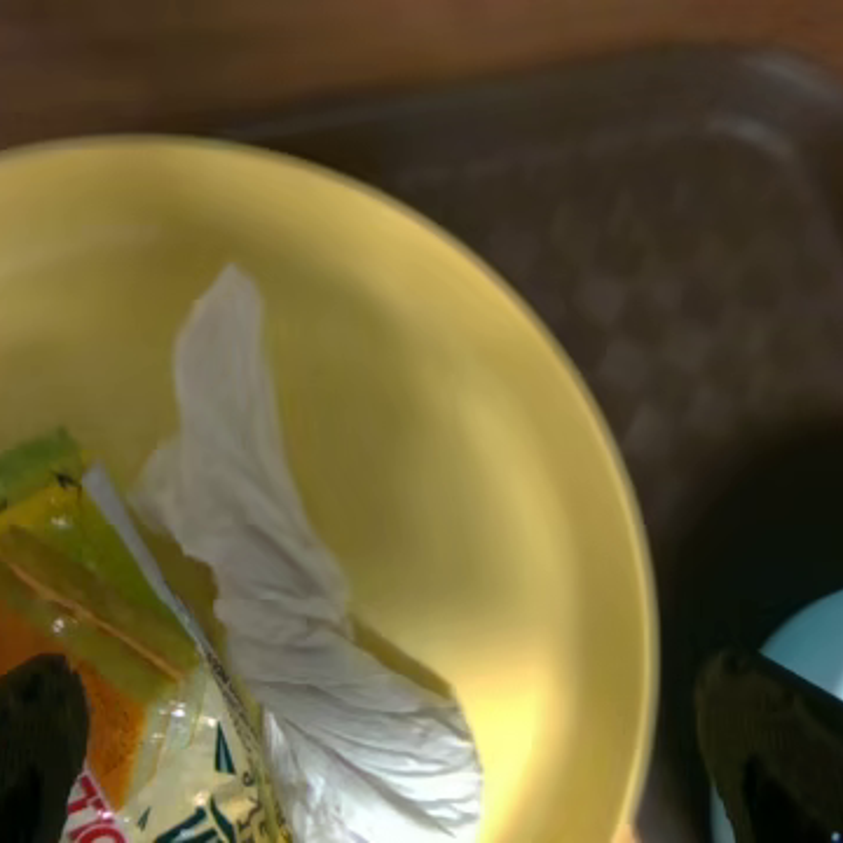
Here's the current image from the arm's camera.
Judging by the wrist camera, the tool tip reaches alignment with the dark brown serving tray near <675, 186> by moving up.
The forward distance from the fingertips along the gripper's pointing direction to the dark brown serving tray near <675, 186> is 0.129 m.
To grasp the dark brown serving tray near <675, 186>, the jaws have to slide right.
